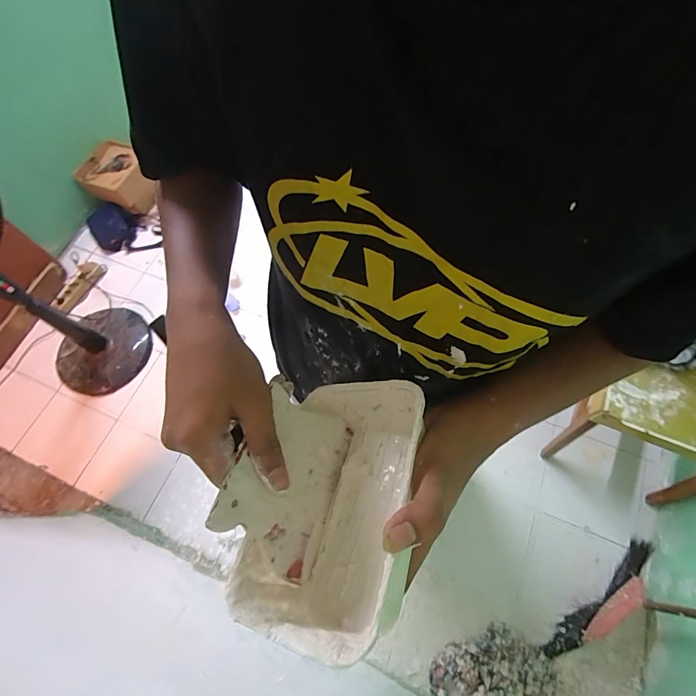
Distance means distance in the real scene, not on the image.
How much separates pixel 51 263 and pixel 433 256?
2030 mm

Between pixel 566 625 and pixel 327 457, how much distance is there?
1.269 m

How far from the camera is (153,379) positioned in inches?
59.95

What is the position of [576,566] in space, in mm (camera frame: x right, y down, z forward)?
(719, 688, 1203)

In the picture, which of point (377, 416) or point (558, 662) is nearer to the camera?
point (377, 416)

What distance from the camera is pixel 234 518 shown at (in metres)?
0.244

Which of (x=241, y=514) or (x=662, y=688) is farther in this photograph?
(x=662, y=688)

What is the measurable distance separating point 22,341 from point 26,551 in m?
1.023

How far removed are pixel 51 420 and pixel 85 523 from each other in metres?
0.570

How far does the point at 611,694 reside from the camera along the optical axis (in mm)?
1063

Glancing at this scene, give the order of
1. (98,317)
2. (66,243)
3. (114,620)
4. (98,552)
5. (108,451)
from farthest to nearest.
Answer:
(66,243) > (98,317) > (108,451) > (98,552) > (114,620)

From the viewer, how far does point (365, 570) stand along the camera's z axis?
26.2 cm

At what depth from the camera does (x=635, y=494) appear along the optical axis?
1.270 m

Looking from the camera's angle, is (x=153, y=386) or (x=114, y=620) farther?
(x=153, y=386)

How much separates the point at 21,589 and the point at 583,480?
163.2 centimetres

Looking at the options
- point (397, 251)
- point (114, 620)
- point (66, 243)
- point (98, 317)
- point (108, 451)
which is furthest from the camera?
point (66, 243)

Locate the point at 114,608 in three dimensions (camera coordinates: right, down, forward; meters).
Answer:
(-0.589, 0.657, 0.965)

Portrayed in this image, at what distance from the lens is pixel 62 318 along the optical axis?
142.3cm

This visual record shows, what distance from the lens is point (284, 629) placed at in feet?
0.730

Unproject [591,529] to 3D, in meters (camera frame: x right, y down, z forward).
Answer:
(0.790, 0.590, 1.244)

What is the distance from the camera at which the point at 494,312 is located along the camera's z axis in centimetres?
22.5

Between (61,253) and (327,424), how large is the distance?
2.009 meters

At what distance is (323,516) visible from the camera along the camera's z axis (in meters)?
0.302
